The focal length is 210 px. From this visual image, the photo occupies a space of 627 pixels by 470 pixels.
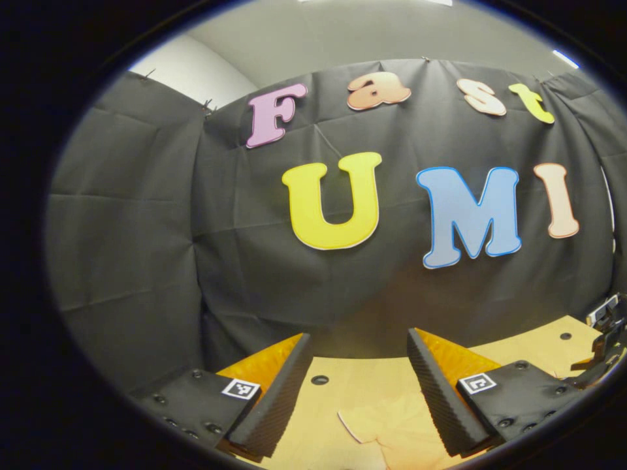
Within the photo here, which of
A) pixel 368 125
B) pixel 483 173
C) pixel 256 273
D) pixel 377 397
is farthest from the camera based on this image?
pixel 256 273

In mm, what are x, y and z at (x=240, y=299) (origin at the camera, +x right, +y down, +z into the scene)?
(-292, 273, 738)

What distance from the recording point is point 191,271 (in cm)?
81.2

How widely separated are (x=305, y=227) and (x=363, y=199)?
198 millimetres

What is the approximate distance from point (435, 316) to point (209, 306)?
887 mm

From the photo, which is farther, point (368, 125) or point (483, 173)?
point (368, 125)

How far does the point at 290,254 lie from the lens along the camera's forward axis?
65.6cm

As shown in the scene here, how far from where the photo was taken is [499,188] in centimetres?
42.9

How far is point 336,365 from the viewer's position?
587mm

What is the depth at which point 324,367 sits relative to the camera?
581 mm

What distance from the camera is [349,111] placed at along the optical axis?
59.4 cm

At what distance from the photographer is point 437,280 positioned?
512mm

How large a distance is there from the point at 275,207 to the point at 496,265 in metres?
0.74

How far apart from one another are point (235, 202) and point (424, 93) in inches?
32.57

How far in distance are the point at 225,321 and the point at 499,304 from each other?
1.05 m

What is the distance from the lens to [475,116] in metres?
0.43

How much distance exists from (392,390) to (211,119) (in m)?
1.47

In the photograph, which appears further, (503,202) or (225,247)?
(225,247)

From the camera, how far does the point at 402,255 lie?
54.5 cm

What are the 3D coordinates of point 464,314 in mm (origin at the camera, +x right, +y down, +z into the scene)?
(455, 286, 480)

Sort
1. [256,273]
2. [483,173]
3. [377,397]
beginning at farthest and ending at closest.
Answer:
[256,273] > [483,173] > [377,397]

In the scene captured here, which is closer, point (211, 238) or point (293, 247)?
point (293, 247)

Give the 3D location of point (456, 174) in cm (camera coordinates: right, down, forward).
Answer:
(40.9, -21.0, 48.5)
